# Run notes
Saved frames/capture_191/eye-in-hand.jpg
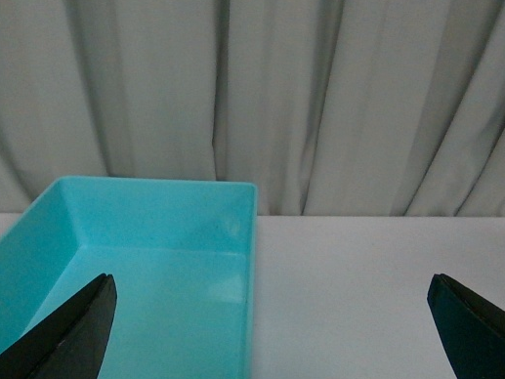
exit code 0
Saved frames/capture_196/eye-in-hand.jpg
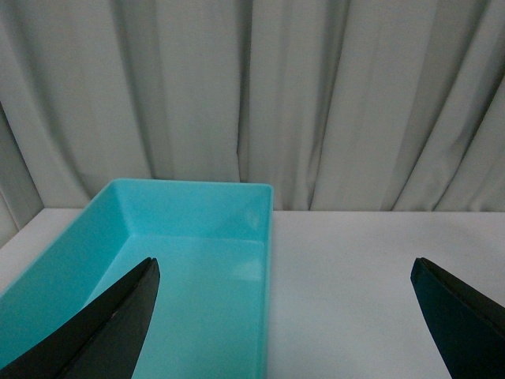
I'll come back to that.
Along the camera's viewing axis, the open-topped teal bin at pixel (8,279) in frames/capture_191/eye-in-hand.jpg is 35.8 cm out.
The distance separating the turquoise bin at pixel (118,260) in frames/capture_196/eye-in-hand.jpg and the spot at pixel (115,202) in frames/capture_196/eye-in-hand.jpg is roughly 8.6 cm.
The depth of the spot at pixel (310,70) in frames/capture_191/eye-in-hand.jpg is 45.8 cm.
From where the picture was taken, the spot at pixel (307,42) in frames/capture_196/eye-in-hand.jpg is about 40.9 cm away.
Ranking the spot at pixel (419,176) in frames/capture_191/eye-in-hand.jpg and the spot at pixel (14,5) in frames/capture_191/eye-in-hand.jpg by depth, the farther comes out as the spot at pixel (419,176) in frames/capture_191/eye-in-hand.jpg.
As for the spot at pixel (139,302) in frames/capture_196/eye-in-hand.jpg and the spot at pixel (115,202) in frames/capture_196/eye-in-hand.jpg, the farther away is the spot at pixel (115,202) in frames/capture_196/eye-in-hand.jpg.
